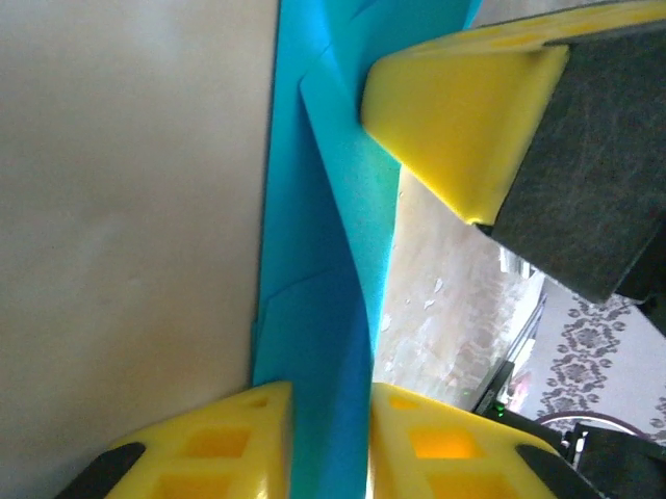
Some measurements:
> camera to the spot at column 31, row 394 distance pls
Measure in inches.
2.1 in
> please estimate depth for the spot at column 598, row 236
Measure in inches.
3.1 in
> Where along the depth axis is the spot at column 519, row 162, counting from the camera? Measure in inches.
2.9 in
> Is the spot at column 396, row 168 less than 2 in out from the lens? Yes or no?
No
